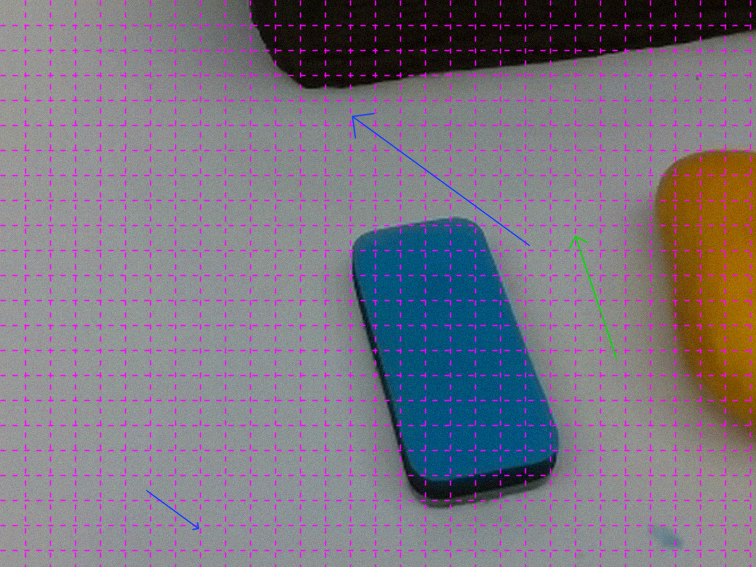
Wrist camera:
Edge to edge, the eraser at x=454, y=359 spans 5.0 cm.
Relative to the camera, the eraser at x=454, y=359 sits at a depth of 41.7 cm.
